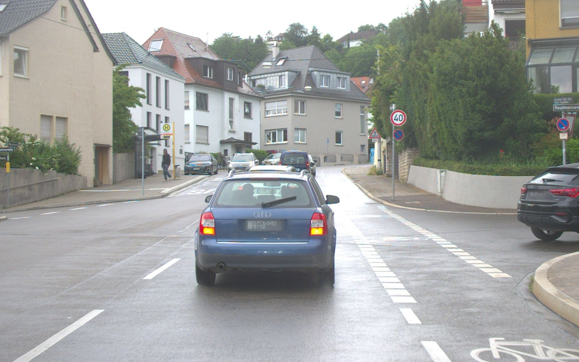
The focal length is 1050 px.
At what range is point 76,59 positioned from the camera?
2020 inches

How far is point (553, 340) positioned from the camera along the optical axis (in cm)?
942

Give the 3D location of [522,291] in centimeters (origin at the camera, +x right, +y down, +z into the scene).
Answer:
(290, 137, 1302)

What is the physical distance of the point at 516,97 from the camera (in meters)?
35.8

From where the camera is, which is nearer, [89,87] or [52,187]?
[52,187]

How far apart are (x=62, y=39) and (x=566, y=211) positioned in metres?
35.8

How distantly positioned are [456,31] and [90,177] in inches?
744

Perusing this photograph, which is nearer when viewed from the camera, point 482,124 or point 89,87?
point 482,124

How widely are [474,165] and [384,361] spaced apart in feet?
97.6

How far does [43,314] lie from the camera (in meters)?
10.8

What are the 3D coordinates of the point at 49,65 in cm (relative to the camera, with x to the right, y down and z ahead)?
(-1136, -539, 4937)

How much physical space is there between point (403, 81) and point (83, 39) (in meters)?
17.1

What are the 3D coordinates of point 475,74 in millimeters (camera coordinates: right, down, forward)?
(6602, -3766, 37198)

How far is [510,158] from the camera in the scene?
36.5m

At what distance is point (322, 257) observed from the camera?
11.8 meters

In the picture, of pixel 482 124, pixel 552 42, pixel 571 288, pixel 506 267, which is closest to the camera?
pixel 571 288

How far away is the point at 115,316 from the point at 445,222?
1840 centimetres

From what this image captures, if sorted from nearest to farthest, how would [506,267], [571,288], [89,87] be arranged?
[571,288]
[506,267]
[89,87]

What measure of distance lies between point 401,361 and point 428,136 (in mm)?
42021

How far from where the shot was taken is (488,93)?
117ft

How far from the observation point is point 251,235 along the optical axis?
11.8 m

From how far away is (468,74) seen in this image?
1462 inches

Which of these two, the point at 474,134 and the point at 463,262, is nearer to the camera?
the point at 463,262
